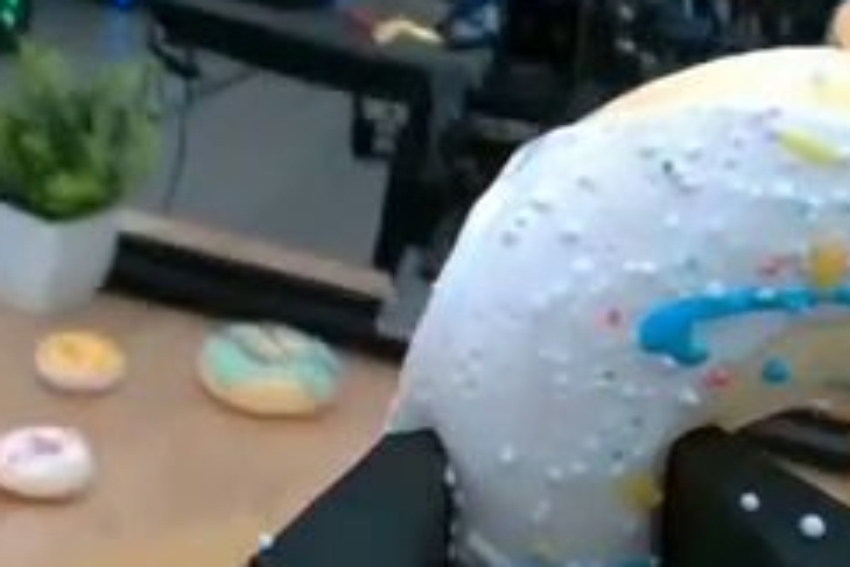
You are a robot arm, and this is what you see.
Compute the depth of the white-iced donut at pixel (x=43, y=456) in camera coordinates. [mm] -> 539 mm
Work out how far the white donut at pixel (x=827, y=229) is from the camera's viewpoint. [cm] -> 9.5 cm
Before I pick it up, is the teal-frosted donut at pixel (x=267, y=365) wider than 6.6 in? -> no
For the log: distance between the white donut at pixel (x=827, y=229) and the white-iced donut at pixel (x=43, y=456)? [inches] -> 19.9 in
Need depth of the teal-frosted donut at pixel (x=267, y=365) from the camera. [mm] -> 666 mm
